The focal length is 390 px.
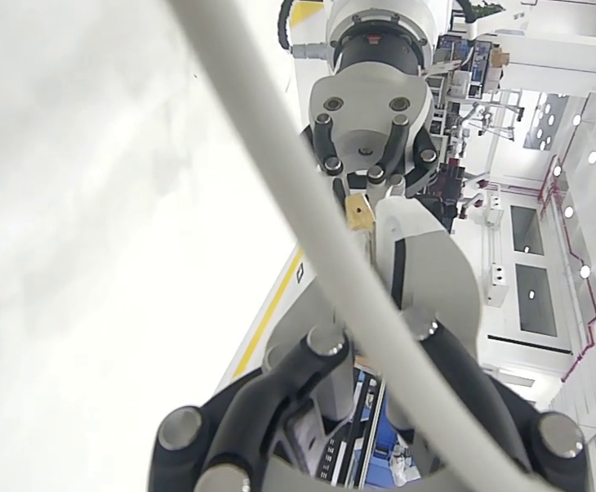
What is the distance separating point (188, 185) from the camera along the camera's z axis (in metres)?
0.419

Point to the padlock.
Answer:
(358, 213)

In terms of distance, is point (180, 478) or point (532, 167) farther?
point (532, 167)

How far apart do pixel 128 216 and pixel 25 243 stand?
0.088 meters

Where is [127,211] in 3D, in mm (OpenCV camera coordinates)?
(-136, -29, 349)

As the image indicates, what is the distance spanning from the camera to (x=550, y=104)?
218.50 inches

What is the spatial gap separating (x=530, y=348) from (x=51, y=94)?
22.559 feet

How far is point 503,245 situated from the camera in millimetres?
5961

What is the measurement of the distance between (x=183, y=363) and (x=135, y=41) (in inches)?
12.70

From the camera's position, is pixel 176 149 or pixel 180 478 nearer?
pixel 180 478

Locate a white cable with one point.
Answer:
(282, 160)

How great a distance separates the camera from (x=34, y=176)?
269 millimetres

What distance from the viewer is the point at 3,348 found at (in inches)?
10.61

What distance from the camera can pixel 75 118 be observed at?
0.944 feet

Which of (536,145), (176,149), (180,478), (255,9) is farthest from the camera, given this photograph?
(536,145)

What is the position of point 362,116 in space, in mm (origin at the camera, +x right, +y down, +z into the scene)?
(45, -81, 242)

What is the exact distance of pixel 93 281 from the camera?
0.329 metres

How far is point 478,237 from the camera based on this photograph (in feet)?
20.007

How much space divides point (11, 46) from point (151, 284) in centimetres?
21.6
